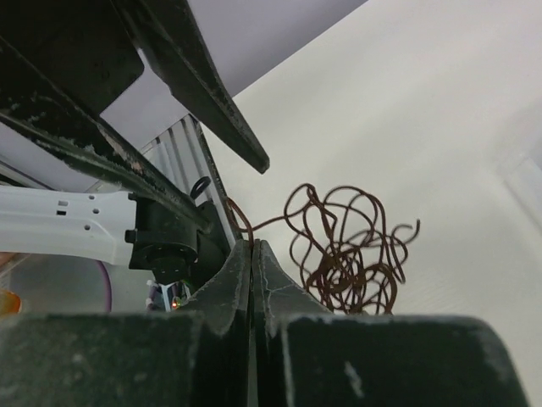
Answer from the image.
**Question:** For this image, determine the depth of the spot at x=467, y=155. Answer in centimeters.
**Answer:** 39.8

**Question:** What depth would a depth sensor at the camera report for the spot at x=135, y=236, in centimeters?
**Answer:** 34.5

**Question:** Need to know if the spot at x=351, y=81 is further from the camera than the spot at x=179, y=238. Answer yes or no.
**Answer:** yes

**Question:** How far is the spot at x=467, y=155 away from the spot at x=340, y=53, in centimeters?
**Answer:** 25.6

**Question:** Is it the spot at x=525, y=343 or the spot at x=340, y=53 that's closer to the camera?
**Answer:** spot at x=525, y=343

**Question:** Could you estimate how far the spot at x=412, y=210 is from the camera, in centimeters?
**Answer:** 39.8

